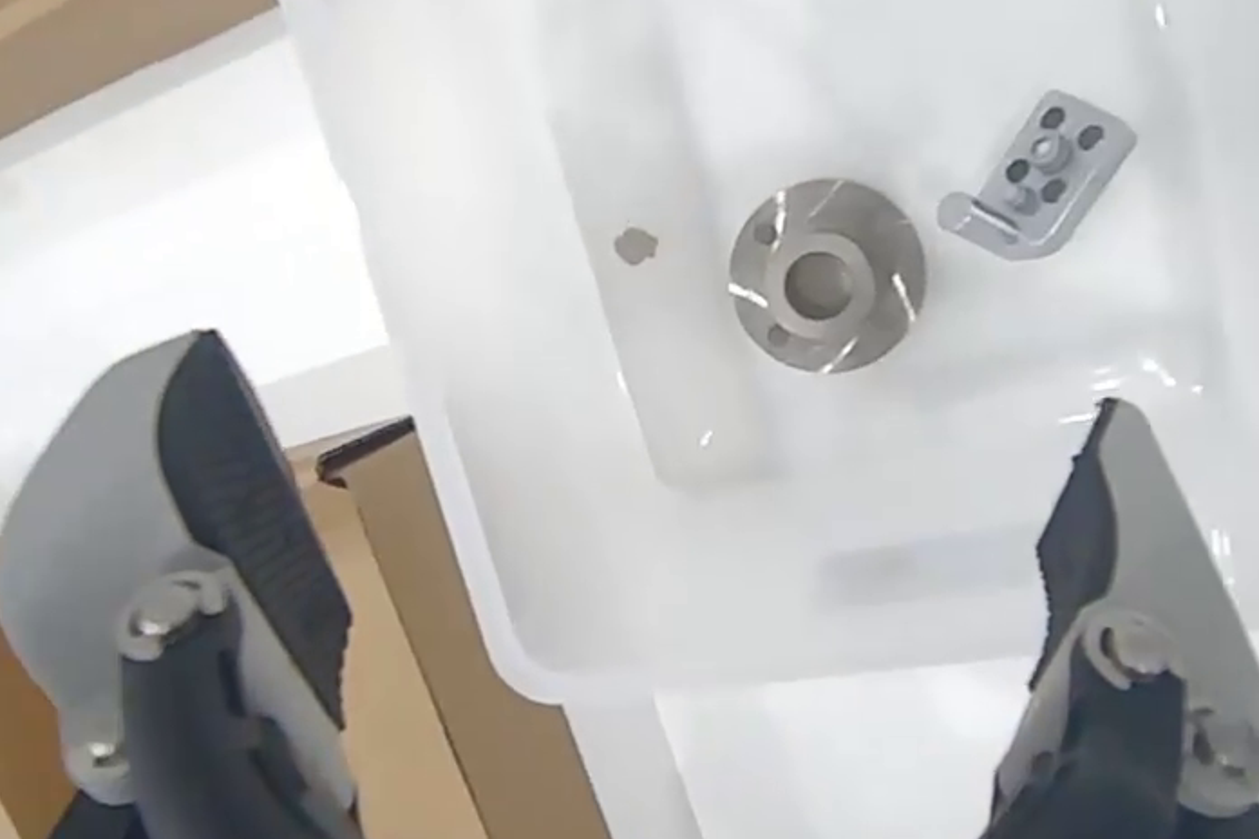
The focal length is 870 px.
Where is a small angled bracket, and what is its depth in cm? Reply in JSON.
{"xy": [1041, 172], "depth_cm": 22.5}
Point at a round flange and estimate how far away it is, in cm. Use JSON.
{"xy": [823, 277], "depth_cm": 24.3}
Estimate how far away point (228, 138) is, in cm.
29.1
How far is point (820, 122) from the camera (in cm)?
24.0
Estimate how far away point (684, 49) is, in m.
0.25
